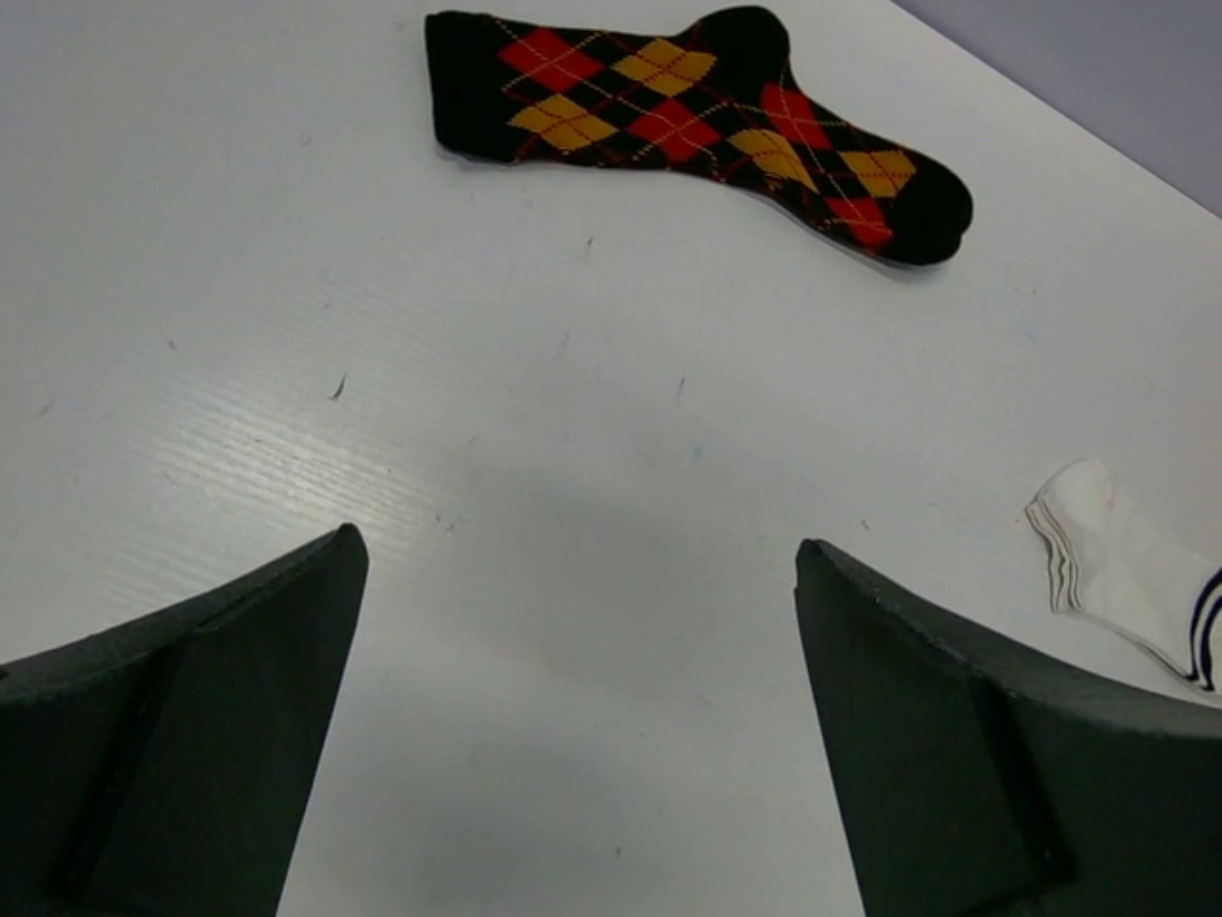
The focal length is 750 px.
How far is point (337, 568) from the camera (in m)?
0.134
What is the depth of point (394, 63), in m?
0.367
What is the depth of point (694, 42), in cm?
40.4
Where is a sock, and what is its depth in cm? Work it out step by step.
Pixel: (707, 100)
Opposite edges: (426, 35), (934, 161)
Apparent size = √((934 − 426)² + (161 − 35)²) = 523 px
True size ≈ 29.2 cm
Depth = focal length × true size ÷ apparent size = 750 × 29.2 ÷ 523 = 41.9 cm
